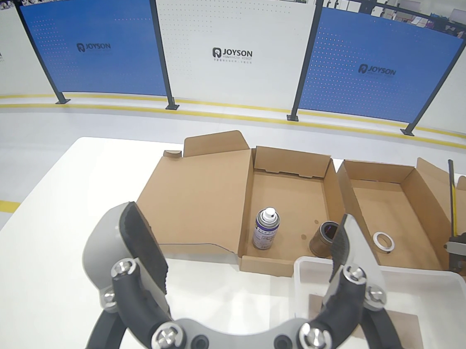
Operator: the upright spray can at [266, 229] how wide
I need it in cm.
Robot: 4.0 centimetres
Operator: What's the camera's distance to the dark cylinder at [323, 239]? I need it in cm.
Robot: 38.0 centimetres
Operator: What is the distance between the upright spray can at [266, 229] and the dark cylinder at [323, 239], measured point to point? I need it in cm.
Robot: 11.7 centimetres
